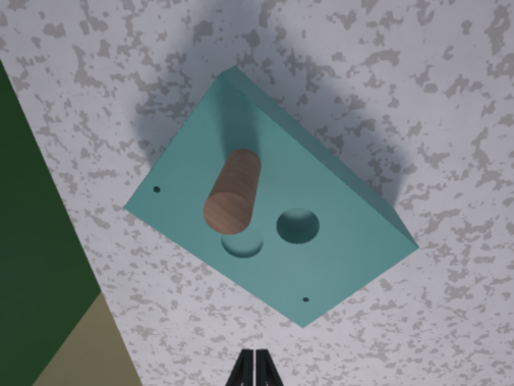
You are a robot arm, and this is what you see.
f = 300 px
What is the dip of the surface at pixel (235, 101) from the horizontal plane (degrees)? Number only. 0
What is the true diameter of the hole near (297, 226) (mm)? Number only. 30
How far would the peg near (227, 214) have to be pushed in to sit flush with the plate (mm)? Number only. 59
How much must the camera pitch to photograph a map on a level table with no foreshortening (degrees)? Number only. 27
